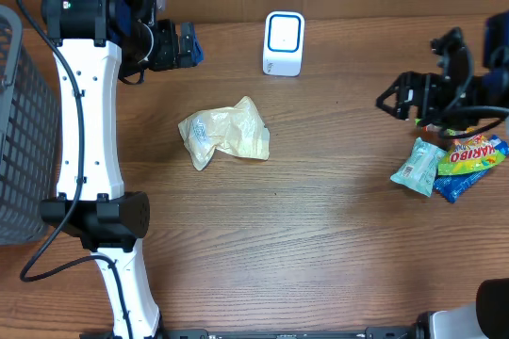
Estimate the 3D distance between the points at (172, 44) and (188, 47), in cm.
2.7
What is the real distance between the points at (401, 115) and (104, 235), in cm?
44.0
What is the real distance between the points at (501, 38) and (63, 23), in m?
0.52
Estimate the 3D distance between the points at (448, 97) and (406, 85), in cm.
5.7
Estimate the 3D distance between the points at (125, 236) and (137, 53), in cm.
25.0
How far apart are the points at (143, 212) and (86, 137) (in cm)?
13.7
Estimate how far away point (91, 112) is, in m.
0.47
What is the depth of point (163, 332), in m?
0.70
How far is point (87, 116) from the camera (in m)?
0.47
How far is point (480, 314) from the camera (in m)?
0.49
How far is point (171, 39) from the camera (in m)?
0.63
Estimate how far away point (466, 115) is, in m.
0.58
